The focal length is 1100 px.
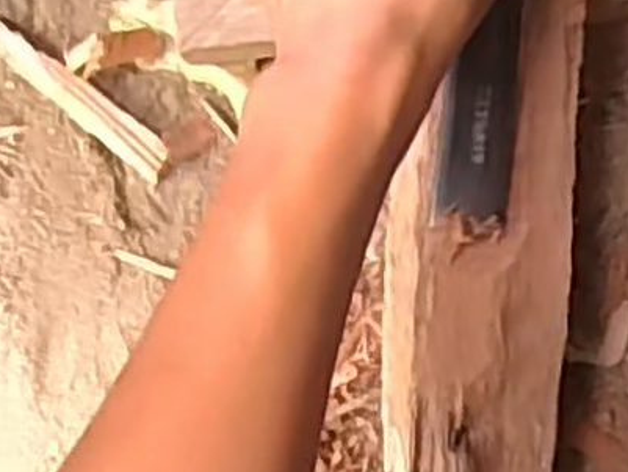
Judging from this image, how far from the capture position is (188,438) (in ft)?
0.786

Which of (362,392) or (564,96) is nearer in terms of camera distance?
(564,96)

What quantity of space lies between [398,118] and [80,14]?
280 millimetres

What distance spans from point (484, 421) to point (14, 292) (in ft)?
0.788

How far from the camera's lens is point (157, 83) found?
1.706ft

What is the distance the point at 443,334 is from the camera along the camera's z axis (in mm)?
415

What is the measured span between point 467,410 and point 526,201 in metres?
0.081

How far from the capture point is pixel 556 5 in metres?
0.409

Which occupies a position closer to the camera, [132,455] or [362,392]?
[132,455]

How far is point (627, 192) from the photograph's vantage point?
492 millimetres

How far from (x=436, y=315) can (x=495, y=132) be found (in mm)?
70

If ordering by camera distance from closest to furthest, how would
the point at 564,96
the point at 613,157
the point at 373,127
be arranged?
the point at 373,127, the point at 564,96, the point at 613,157

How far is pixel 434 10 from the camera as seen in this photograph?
0.303 meters

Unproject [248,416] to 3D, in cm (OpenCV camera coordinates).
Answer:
(-1.5, 4.1, 24.7)

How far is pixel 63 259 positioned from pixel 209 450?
0.306 m

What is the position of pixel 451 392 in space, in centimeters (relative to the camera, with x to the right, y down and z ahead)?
(5.2, 5.9, 41.9)

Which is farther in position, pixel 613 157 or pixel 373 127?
pixel 613 157

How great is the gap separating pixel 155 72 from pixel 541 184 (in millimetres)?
200

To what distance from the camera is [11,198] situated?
534 mm

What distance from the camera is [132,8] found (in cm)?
52.2

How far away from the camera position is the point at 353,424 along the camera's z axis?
0.505 meters

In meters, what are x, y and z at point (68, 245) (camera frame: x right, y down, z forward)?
(-0.120, 0.004, 0.528)

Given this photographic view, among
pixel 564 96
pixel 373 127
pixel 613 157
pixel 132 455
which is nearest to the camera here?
pixel 132 455
